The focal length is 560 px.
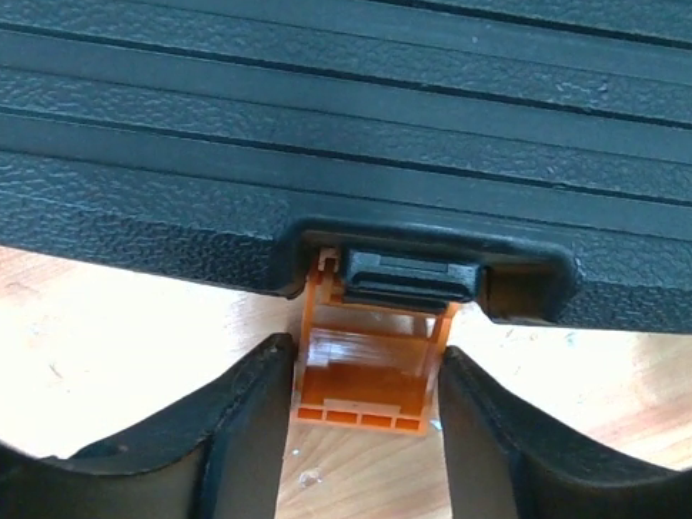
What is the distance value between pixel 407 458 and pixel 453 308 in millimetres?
57

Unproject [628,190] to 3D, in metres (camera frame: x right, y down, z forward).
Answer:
(0.043, -0.011, 0.084)

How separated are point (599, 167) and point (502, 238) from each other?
0.019 meters

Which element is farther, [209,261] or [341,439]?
[341,439]

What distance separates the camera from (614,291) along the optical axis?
0.085 m

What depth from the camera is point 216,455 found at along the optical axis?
3.13 inches

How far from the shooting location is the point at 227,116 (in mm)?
83

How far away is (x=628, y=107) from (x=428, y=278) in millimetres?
41

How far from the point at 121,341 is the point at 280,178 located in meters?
0.090

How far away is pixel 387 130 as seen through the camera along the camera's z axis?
0.272 feet

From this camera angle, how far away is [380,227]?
8.3 cm

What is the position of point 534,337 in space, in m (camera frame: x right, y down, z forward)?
(0.052, 0.022, 0.152)

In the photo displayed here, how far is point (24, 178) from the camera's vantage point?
8.2 cm

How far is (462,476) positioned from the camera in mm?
106

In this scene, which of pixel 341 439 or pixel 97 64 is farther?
pixel 341 439

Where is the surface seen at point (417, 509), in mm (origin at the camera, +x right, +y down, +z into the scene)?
(20, 70, 152)

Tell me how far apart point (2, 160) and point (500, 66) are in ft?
0.242

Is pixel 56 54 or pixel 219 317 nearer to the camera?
pixel 56 54

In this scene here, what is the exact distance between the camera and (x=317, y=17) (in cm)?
8.3

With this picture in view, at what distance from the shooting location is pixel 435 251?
3.47 inches

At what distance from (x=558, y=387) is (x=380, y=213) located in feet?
0.321
